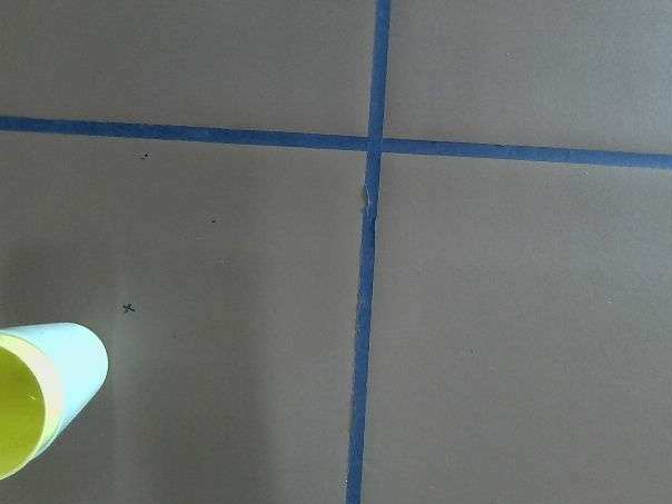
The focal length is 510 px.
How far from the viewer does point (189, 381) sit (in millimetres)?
363

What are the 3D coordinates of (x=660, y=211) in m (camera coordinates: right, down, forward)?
(0.232, -0.029, 0.366)

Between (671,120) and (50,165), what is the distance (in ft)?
1.431

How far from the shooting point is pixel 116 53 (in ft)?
1.155

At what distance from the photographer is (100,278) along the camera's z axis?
0.359 meters

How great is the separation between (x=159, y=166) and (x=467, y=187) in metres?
0.215

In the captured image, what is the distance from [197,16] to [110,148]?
109 millimetres

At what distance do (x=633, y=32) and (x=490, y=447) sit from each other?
312 mm

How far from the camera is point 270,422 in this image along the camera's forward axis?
36.6cm

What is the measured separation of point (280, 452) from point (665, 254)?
31.0cm

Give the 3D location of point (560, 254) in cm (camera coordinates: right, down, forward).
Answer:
(16.0, 0.2, 36.5)

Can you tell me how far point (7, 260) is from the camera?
35.7 centimetres

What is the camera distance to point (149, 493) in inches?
14.41

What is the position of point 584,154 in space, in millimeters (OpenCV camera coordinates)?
(176, -69, 362)

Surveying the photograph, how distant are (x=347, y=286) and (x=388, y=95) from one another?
0.137m

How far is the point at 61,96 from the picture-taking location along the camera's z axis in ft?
1.156

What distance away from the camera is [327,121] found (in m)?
0.357

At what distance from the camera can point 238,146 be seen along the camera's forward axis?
1.170ft
